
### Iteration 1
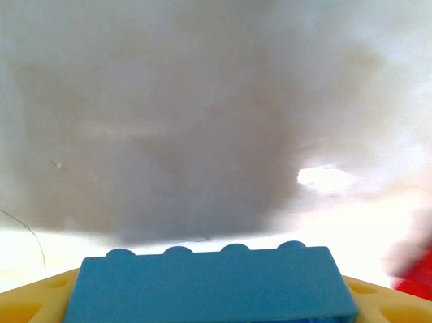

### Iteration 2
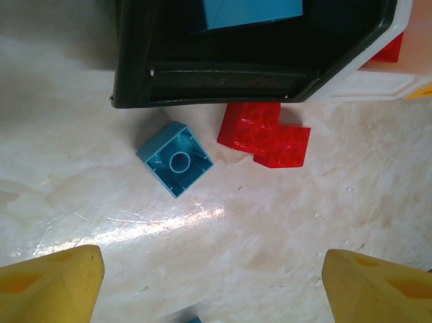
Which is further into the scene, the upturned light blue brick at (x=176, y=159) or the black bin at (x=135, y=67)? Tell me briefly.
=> The upturned light blue brick.
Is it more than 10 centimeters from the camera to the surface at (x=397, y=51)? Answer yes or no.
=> Yes
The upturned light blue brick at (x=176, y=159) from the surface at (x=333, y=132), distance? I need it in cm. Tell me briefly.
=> Close to 16.4 centimeters.
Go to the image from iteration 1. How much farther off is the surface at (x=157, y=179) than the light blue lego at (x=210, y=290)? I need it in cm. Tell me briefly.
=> Approximately 2.6 centimeters.
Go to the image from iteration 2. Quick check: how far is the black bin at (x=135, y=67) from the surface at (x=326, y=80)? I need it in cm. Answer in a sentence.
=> I'd say 11.2 centimeters.
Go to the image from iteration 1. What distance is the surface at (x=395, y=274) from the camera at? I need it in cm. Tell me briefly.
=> Approximately 13.0 centimeters.
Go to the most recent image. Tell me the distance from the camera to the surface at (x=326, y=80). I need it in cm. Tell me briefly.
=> Looks like 15.7 centimeters.
